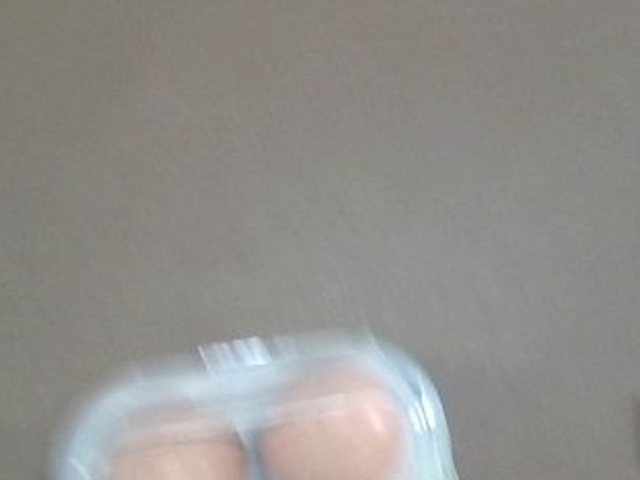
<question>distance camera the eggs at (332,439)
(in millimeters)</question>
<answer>228 mm</answer>
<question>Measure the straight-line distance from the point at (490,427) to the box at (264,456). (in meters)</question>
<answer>0.084 m</answer>
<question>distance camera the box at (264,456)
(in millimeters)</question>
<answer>229 mm</answer>
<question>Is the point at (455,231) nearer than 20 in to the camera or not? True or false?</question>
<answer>true</answer>
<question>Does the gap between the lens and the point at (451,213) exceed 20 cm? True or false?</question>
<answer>true</answer>
